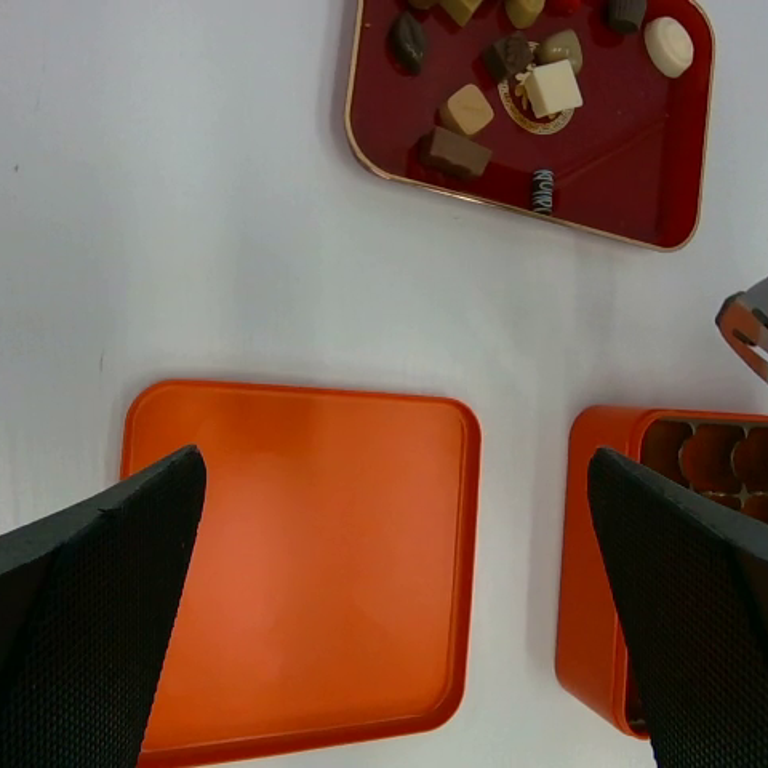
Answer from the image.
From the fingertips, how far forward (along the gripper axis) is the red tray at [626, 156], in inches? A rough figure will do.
11 in
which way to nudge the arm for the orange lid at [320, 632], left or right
left
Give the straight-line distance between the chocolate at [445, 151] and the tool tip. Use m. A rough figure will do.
0.24 m
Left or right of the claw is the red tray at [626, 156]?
right
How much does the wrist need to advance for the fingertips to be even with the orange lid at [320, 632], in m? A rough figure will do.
0.03 m
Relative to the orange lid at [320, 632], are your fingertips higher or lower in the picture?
higher
